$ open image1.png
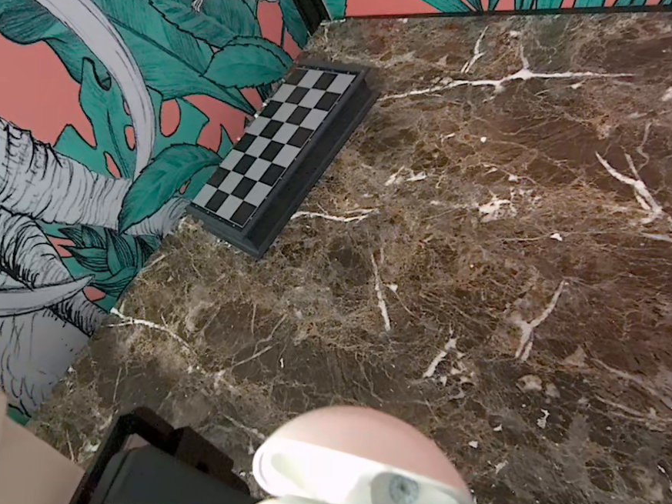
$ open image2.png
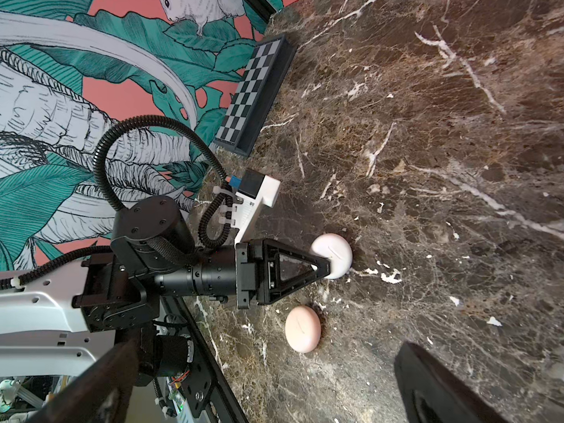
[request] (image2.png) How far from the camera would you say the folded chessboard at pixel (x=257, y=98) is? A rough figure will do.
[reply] Depth: 55cm.
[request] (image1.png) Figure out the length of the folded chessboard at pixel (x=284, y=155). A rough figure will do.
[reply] About 25cm.
